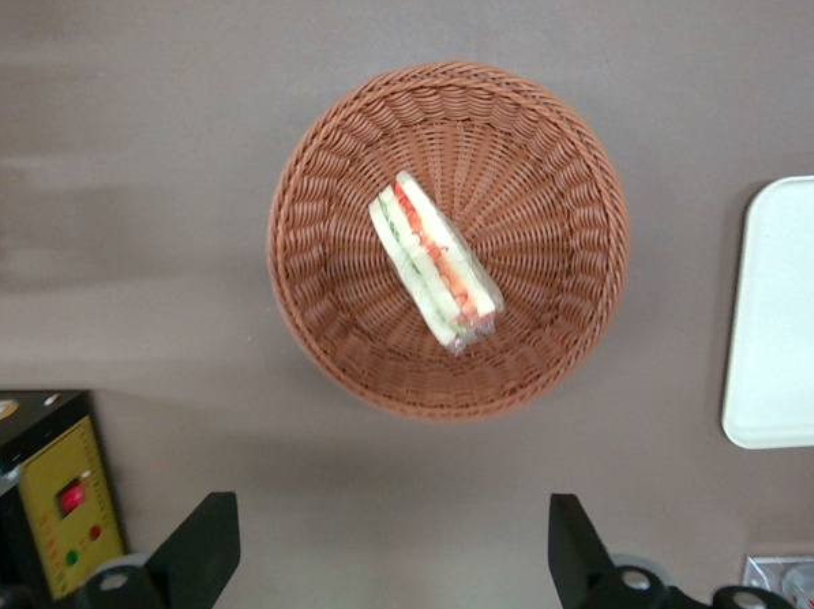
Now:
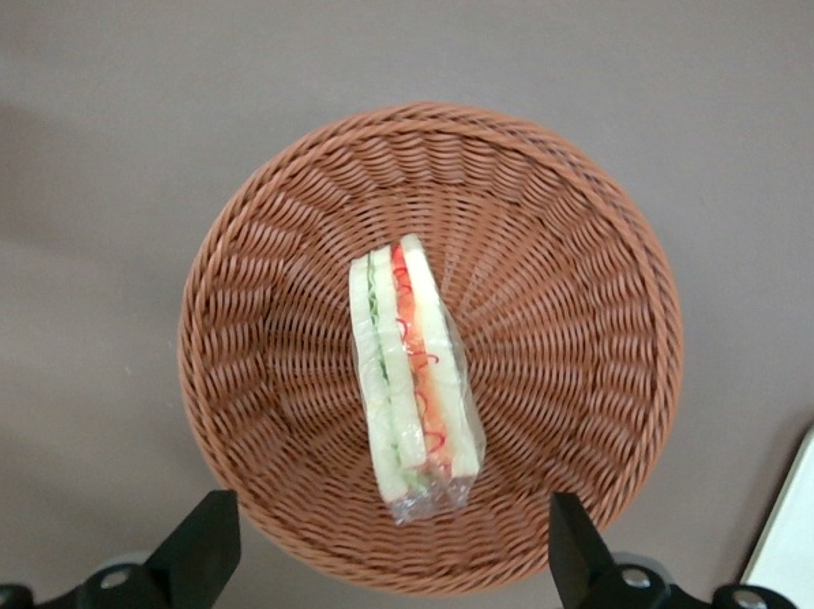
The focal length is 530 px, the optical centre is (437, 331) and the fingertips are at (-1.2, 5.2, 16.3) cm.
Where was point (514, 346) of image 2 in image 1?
[502, 222]
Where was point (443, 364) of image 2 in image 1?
[451, 250]
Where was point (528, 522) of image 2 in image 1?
[555, 342]
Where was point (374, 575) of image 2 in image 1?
[462, 411]
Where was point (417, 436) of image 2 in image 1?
[449, 299]
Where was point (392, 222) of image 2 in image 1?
[385, 167]
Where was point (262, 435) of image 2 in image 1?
[354, 347]
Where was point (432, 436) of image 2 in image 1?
[459, 297]
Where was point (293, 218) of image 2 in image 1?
[318, 191]
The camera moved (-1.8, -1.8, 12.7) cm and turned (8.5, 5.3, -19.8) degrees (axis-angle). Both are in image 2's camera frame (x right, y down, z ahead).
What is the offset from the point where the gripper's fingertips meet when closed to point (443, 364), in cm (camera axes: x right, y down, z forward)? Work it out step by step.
In image 1: (451, 250)
Lens distortion: small
Corrected for the turn = (451, 250) rotated by (-8.5, -5.3, 19.8) degrees = (416, 329)
Shift in y = 329 - 364 = -35 px
Pixels from centre = 329 - 331 = -2 px
Depth = (focal length * move down - pixels from centre * move ahead) / shift = (530 * (-1.8) - (-2) * 12.7) / (-35) = (-954 - (-25.4)) / (-35) = -928.6 / (-35) = 26.5 cm
Right of the camera = (x - centre x) * depth / focal length = (443 - 437) * 26.5 / 530 = 0.3 cm
Down from the camera = (y - centre y) * depth / focal length = (364 - 331) * 26.5 / 530 = 1.6 cm
From the fingertips = (right, down, depth) - fingertips = (0.3, 1.6, 26.5) - (-1.2, 5.2, 16.3) = (1.5, -3.6, 10.2) cm
Between the fingers? no
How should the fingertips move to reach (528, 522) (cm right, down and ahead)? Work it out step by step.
In image 1: (555, 342)
Lens distortion: small
Corrected for the turn = (555, 342) rotated by (-8.5, -5.3, 19.8) degrees = (483, 451)
Shift in y = 451 - 522 = -71 px
Pixels from centre = 451 - 331 = 120 px
Depth = (focal length * move down - pixels from centre * move ahead) / shift = (530 * (-1.8) - 120 * 12.7) / (-71) = (-954 - 1524) / (-71) = -2478 / (-71) = 34.9 cm
Right of the camera = (x - centre x) * depth / focal length = (528 - 437) * 34.9 / 530 = 6.0 cm
Down from the camera = (y - centre y) * depth / focal length = (522 - 331) * 34.9 / 530 = 12.6 cm
From the fingertips = (right, down, depth) - fingertips = (6.0, 12.6, 34.9) - (-1.2, 5.2, 16.3) = (7.2, 7.4, 18.6) cm
Between the fingers? no
